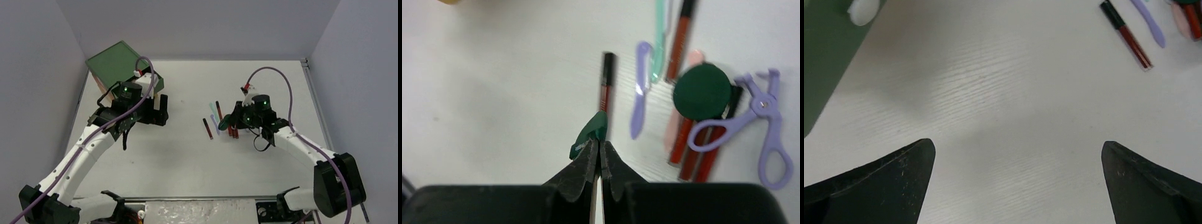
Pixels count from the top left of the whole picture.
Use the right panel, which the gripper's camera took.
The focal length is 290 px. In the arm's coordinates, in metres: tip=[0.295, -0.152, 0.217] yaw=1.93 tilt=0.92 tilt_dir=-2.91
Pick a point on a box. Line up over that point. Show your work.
Box: pixel (839, 26)
Where the gripper would land: (997, 131)
Offset right in the image ≈ -0.094 m
Offset up in the image ≈ 0.062 m
Image right, in the arm's axes = (cos(yaw), sin(yaw)) = (cos(1.93), sin(1.93)) = (-0.352, 0.936)
Image up, in the arm's axes = (-sin(yaw), cos(yaw)) = (-0.936, -0.352)
Move = offset right × image right + offset up × image up = -0.094 × (-0.352, 0.936) + 0.062 × (-0.936, -0.352) = (-0.025, -0.110) m
Goal = tip + move = (0.295, -0.152) + (-0.025, -0.110) = (0.270, -0.262) m
Length of the move = √((-0.025)² + (-0.110)²) = 0.113 m
Lined up already (within 0.02 m)? 0.113 ≥ 0.02, so no
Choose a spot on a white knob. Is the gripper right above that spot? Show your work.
White knob: pixel (865, 6)
Where the gripper would land: (997, 131)
Offset right in the image ≈ -0.081 m
Offset up in the image ≈ 0.074 m
Image right, in the arm's axes = (cos(yaw), sin(yaw)) = (cos(1.93), sin(1.93)) = (-0.352, 0.936)
Image up, in the arm's axes = (-sin(yaw), cos(yaw)) = (-0.936, -0.352)
Move = offset right × image right + offset up × image up = -0.081 × (-0.352, 0.936) + 0.074 × (-0.936, -0.352) = (-0.041, -0.102) m
Goal = tip + move = (0.295, -0.152) + (-0.041, -0.102) = (0.254, -0.254) m
Length of the move = √((-0.041)² + (-0.102)²) = 0.110 m
Lined up (within 0.02 m)? 0.110 ≥ 0.02, so no
